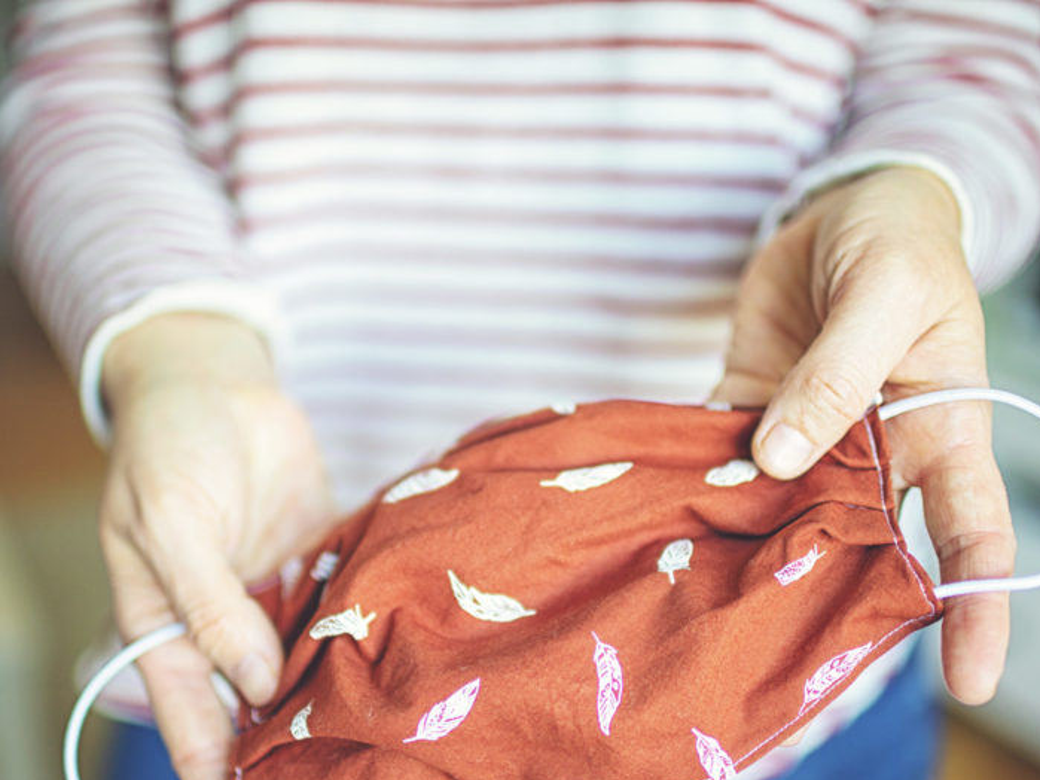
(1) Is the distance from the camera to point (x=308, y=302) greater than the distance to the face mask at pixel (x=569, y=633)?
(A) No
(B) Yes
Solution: B
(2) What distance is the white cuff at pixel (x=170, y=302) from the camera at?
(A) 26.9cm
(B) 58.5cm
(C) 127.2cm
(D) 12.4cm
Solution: B
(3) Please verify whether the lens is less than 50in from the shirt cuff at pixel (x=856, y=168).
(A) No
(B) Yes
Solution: B
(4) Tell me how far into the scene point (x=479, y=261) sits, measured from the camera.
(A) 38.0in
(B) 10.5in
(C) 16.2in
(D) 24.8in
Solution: D
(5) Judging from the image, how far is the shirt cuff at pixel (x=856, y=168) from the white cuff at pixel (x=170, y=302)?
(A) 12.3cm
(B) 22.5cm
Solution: B
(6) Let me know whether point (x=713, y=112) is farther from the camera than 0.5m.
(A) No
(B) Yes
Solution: B
